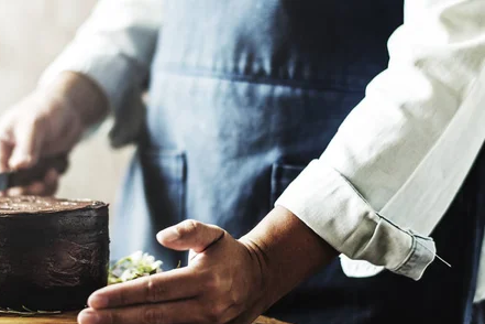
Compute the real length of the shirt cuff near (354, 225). About 14.6 cm.
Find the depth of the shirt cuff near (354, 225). About 102.9 cm.
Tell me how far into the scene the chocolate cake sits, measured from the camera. About 102.5 cm.
